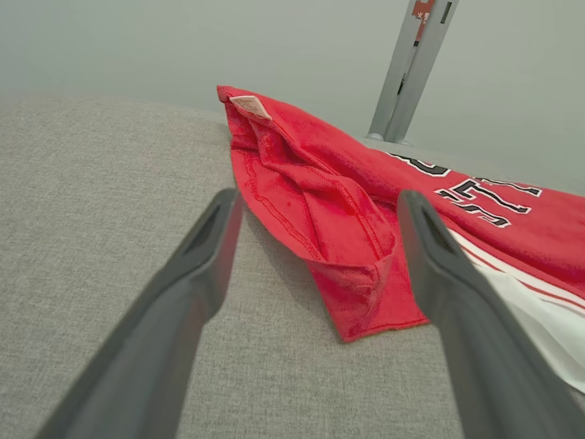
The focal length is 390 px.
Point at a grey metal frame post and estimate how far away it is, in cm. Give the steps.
Position in the image: (408, 72)
Opposite edges: (406, 12), (447, 27)
Span in the image = sqrt((447 - 406)^2 + (27 - 12)^2) = 44 px
Physical span ≈ 7.7 cm
Depth = focal length * physical span / span in the image = 390 * 7.7 / 44 = 68.2 cm
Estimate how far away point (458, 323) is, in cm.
7.0
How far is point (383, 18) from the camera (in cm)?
64.6
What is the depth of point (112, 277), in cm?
22.1
